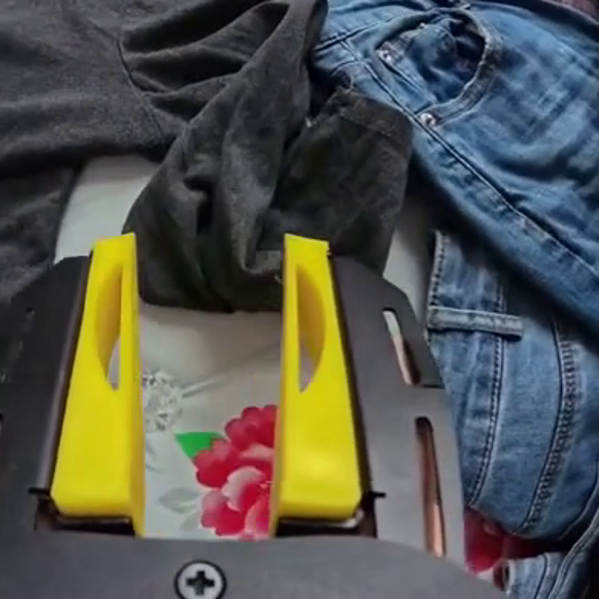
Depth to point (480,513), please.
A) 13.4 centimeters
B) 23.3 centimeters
B) 23.3 centimeters
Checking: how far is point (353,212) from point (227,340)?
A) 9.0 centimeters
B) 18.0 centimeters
A) 9.0 centimeters
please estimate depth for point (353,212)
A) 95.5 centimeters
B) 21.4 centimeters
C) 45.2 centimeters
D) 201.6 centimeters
B) 21.4 centimeters
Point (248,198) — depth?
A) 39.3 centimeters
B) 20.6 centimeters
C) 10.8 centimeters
B) 20.6 centimeters
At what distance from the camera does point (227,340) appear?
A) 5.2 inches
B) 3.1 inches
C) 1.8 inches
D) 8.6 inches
D) 8.6 inches
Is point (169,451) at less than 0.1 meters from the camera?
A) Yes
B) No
B) No
